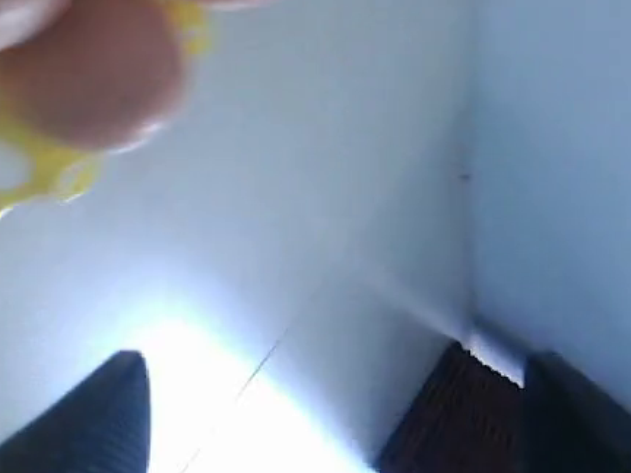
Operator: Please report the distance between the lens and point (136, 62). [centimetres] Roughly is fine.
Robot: It's about 17 centimetres away.
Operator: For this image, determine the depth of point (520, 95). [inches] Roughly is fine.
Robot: The depth is 20 inches.
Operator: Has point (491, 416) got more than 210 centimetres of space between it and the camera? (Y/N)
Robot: N
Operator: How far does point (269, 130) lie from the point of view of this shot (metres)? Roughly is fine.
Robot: That's 0.36 metres.
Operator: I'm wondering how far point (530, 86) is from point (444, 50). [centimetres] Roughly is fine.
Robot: About 7 centimetres.
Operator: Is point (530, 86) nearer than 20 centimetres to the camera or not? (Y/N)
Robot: N
